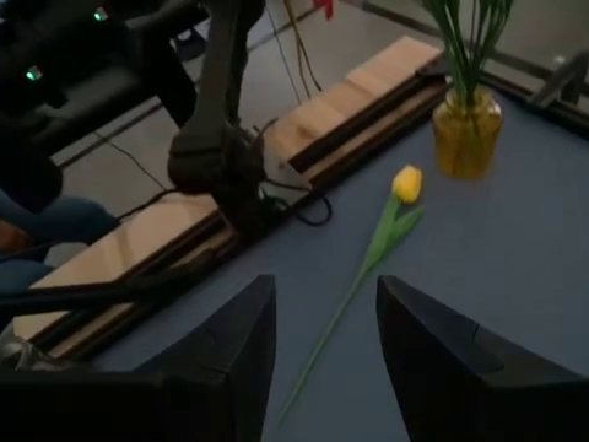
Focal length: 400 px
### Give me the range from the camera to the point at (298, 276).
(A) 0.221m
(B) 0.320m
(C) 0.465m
(C)

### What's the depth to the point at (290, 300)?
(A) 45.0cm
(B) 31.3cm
(A)

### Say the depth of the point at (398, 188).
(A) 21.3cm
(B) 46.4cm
(B)

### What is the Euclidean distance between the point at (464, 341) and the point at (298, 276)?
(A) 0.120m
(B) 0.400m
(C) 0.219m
(B)

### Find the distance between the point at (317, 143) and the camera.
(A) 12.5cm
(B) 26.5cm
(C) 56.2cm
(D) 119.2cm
(C)

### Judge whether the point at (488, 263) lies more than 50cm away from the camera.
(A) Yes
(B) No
(B)

